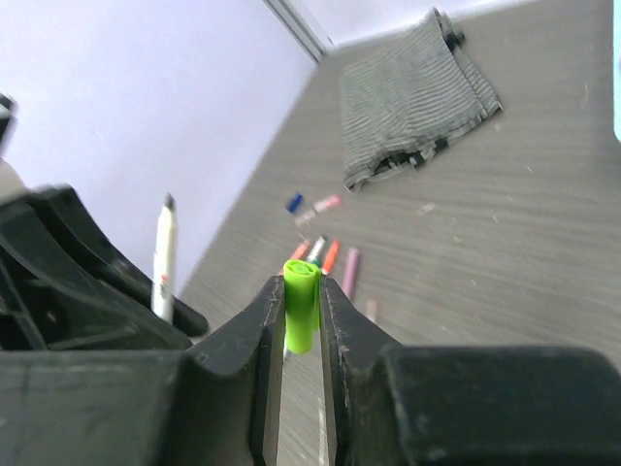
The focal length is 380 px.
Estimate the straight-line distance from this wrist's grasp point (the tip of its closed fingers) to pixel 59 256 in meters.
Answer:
0.137

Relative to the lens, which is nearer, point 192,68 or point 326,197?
point 326,197

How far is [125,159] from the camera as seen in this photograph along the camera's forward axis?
68.2 cm

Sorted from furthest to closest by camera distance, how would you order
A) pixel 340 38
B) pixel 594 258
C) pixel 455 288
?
pixel 340 38 → pixel 455 288 → pixel 594 258

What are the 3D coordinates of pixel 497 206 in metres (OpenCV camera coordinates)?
(0.197, -0.032, 0.389)

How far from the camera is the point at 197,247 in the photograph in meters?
0.795

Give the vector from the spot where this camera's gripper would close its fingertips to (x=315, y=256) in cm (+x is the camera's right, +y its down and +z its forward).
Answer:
(1.7, 0.9, 37.4)

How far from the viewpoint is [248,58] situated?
0.784 m

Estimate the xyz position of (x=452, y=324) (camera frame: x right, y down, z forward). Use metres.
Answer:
(0.140, 0.083, 0.360)

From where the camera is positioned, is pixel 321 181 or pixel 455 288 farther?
pixel 321 181

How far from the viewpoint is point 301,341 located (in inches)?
6.05

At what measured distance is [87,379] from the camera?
0.033 meters

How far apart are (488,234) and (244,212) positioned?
0.457m

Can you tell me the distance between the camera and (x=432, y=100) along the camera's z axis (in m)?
0.512

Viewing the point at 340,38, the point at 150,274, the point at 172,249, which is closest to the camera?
the point at 172,249

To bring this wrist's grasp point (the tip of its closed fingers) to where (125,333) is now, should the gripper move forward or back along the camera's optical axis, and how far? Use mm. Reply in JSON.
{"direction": "forward", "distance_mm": 60}

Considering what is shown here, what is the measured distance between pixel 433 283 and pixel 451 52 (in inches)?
13.90

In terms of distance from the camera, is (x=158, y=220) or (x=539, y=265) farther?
(x=158, y=220)

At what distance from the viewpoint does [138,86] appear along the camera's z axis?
2.204 feet

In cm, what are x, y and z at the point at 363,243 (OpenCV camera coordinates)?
(7.4, 0.7, 48.7)

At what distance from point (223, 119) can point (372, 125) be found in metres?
0.342

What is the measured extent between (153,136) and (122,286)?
55.6cm

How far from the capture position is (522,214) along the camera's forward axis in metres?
0.368

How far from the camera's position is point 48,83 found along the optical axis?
0.595 m

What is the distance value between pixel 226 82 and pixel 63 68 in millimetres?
283

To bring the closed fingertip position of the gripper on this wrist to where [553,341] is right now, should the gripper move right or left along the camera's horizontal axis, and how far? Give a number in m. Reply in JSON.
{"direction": "right", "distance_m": 0.200}

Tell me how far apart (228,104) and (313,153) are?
24.1 cm
